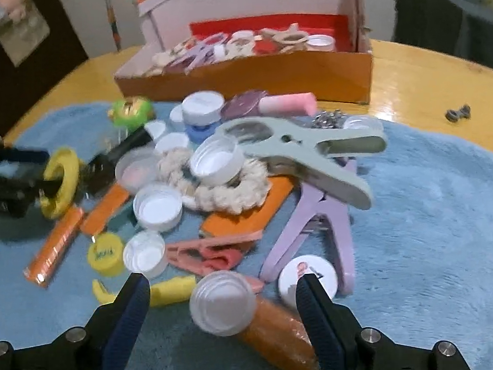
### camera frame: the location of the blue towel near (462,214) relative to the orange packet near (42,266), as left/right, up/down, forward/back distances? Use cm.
Right by 30.1 cm, up by 4.1 cm, back by 4.6 cm.

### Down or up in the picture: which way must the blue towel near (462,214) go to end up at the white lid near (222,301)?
Down.

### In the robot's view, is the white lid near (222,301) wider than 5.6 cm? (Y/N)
N.

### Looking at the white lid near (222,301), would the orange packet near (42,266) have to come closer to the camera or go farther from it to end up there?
Closer.

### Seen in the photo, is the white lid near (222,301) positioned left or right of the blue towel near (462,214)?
Left.

